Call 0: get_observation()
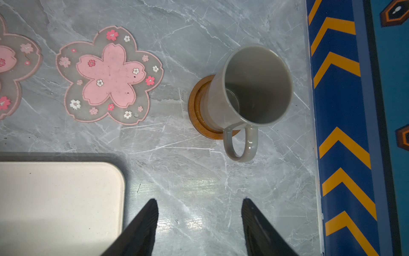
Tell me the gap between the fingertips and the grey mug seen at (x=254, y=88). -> That's about 170 millimeters.
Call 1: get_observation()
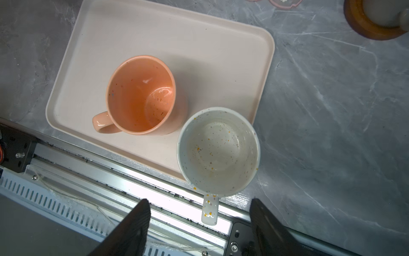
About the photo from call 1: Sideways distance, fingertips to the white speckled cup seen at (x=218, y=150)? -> I'd say 33 millimeters to the right.
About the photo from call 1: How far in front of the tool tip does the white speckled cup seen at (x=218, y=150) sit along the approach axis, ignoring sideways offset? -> The white speckled cup seen at (x=218, y=150) is 133 millimeters ahead.
